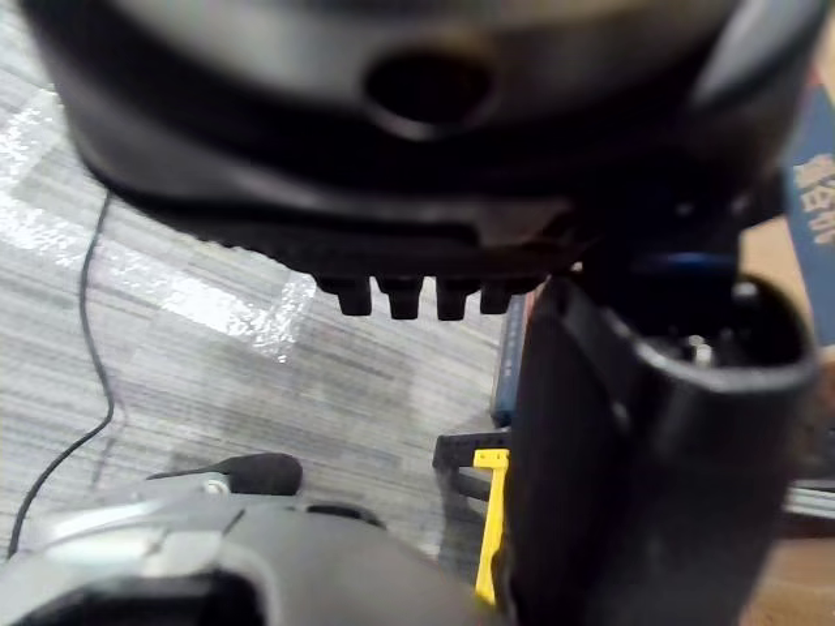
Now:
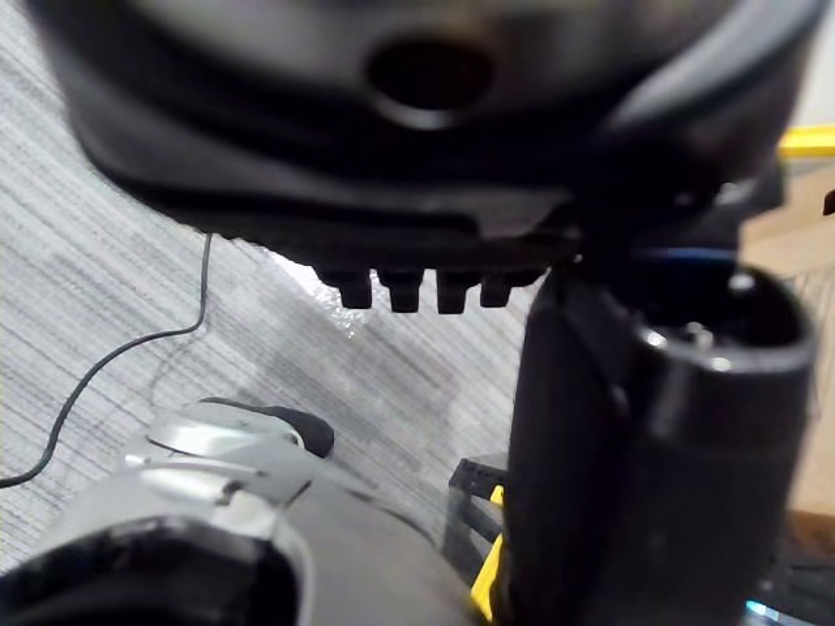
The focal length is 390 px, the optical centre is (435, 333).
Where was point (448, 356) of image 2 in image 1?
[391, 344]
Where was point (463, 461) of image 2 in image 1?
[440, 438]
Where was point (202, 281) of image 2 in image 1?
[93, 358]
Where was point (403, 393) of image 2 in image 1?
[358, 396]
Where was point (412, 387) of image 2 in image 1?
[365, 387]
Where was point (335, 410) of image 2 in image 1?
[293, 438]
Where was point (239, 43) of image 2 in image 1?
moved
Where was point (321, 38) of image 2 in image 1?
moved
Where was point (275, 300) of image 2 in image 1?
[184, 351]
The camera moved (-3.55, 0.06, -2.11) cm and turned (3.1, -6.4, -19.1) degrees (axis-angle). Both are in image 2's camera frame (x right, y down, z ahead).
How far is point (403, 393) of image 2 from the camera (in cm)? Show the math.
In image 1: (358, 396)
Lens distortion: small
Without the rotation = (358, 396) rotated by (-3.1, 6.4, 19.1) degrees = (382, 395)
Shift in x = 382 - 403 = -21 px
Pixels from centre = 382 - 435 = -53 px
Depth = (focal length × move right - pixels from centre × move ahead) / shift = (390 × (-3.55) - (-53) × (-2.11)) / (-21) = (-1384.5 - 111.83) / (-21) = -1496.33 / (-21) = 71.3 cm
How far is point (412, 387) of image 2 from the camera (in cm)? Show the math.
In image 1: (365, 387)
Lens distortion: small
Without the rotation = (365, 387) rotated by (-3.1, 6.4, 19.1) degrees = (391, 389)
Shift in x = 391 - 412 = -21 px
Pixels from centre = 391 - 435 = -44 px
Depth = (focal length × move right - pixels from centre × move ahead) / shift = (390 × (-3.55) - (-44) × (-2.11)) / (-21) = (-1384.5 - 92.84) / (-21) = -1477.34 / (-21) = 70.3 cm
